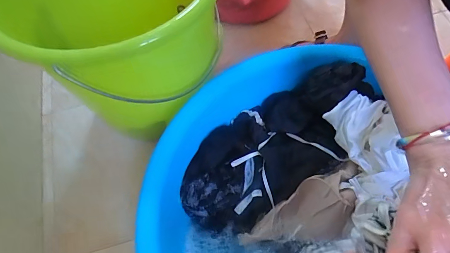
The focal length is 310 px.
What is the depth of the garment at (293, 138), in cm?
46.8
